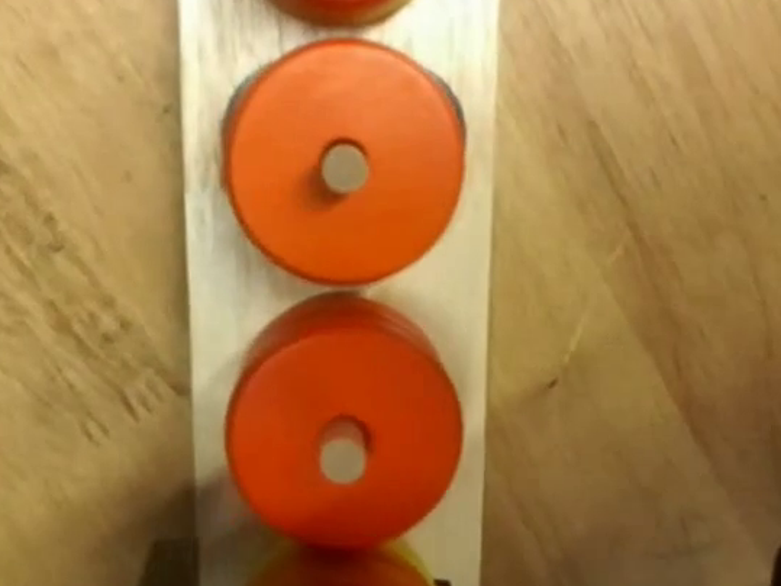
the orange disc at (345,129) - width: 35 mm
the peg board at (235,31) range from camera: 174 mm
